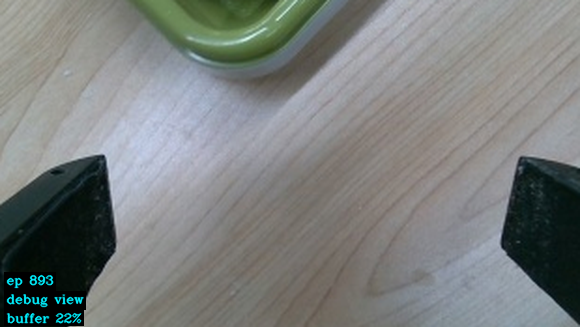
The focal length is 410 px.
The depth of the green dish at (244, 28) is 0.099 m.
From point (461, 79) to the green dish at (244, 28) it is 0.071 m.
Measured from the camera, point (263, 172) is 0.133 m away.
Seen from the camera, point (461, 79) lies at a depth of 0.129 m.
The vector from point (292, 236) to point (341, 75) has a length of 0.054 m.
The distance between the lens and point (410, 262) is 0.132 m.
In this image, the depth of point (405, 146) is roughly 0.131 m.
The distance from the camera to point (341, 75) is 0.130 m.
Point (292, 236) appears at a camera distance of 0.134 m.
